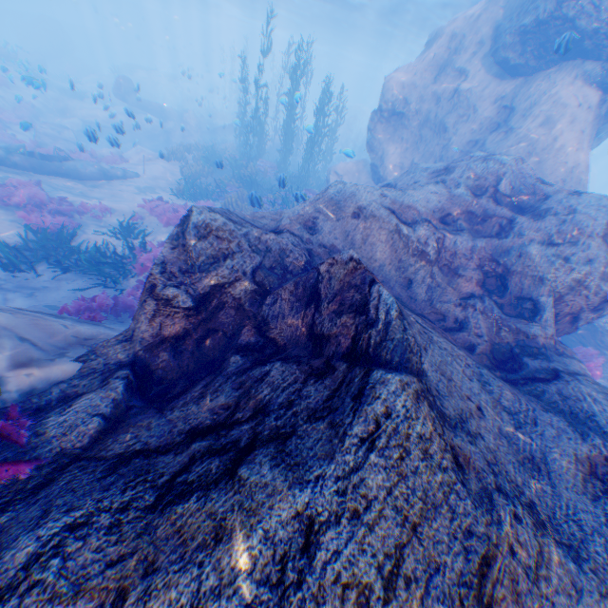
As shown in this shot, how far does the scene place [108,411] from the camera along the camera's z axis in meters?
3.18

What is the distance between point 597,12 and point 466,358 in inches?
540

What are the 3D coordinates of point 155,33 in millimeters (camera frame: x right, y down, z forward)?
(-26868, -48843, 54938)

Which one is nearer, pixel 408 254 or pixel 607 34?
pixel 408 254

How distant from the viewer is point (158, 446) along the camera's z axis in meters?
2.91

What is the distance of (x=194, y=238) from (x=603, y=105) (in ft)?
51.9

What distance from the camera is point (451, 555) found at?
7.06 feet

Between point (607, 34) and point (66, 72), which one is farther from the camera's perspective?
point (66, 72)

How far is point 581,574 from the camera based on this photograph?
2551mm

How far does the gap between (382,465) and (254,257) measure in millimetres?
3601

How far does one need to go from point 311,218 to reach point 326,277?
2.87 m

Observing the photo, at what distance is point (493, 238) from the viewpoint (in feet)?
23.5

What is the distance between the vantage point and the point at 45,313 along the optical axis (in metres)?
5.34

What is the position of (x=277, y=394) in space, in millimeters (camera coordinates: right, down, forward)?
(-286, 992, 3324)

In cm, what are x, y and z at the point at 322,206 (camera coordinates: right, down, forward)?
(43, -227, 710)

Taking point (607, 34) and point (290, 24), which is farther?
point (290, 24)

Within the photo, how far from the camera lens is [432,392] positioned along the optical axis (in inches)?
125

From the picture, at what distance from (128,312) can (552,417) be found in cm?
909

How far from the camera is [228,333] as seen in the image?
4.89 metres

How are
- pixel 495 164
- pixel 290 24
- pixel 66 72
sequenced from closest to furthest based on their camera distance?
pixel 495 164 → pixel 66 72 → pixel 290 24

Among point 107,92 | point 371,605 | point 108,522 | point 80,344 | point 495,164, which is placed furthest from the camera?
point 107,92

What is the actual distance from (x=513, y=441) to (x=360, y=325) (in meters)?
2.33

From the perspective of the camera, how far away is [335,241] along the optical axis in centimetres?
651
